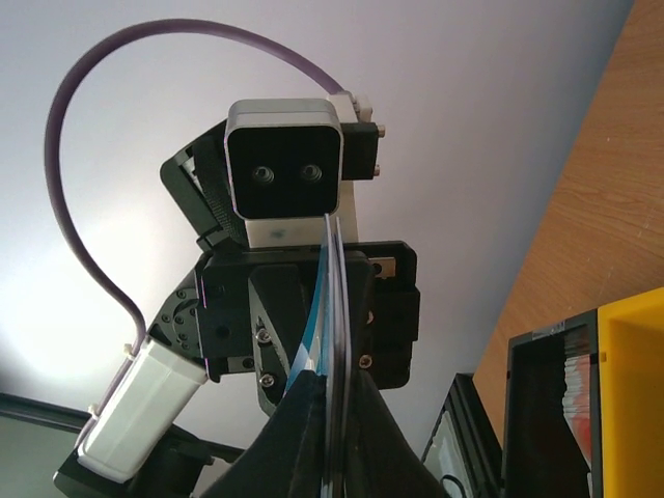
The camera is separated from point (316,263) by 17 centimeters.
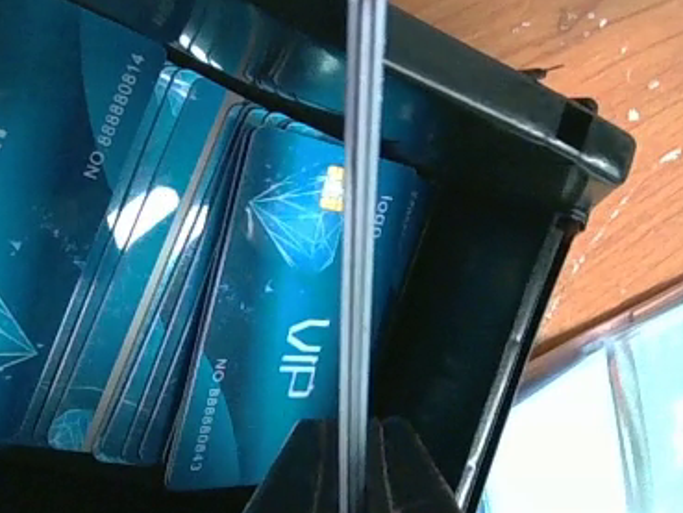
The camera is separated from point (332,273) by 18 centimeters.
